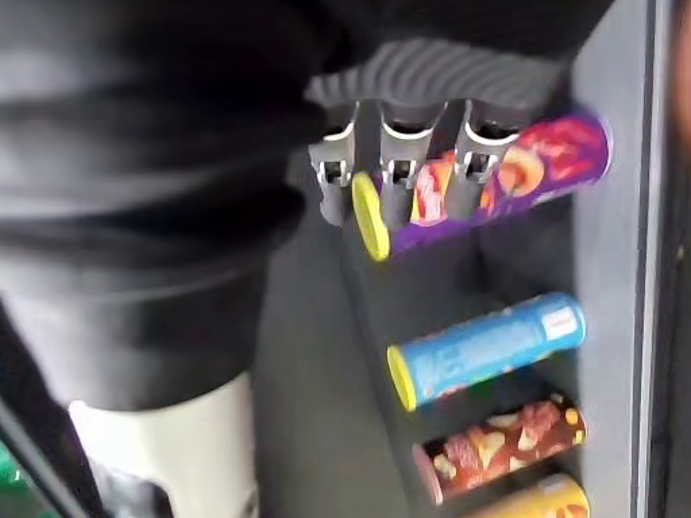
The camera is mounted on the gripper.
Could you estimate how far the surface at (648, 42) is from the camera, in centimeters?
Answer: Roughly 27.3 cm from the viewpoint.
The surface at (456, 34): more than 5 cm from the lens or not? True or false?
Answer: True
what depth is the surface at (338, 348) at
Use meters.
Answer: I'd estimate 0.665 m.
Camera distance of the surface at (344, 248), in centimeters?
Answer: It's about 62.0 cm away.
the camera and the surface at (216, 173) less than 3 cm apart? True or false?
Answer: False
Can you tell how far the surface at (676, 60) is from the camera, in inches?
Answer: 10.3 in, roughly.
